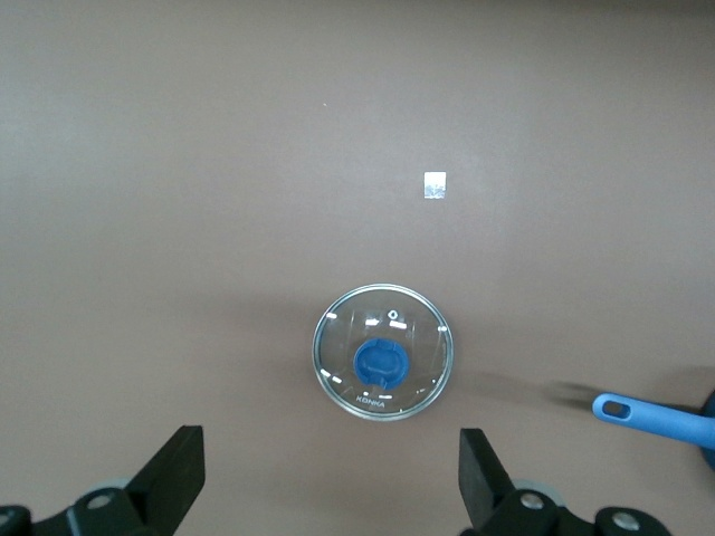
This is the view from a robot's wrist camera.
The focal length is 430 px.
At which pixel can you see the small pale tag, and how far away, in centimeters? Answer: (436, 188), 50.8 cm
